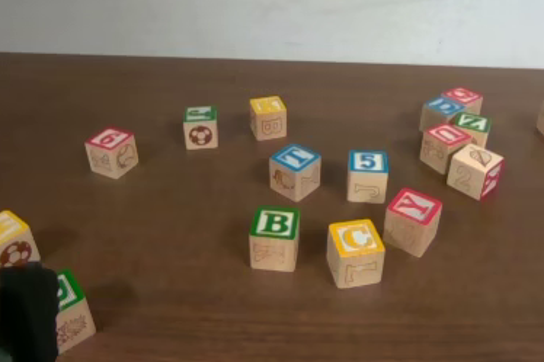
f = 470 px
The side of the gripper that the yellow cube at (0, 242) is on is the left.
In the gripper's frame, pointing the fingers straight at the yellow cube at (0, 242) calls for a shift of 19 centimetres left and 13 centimetres down.
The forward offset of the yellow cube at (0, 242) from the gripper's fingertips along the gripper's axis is 17 centimetres.
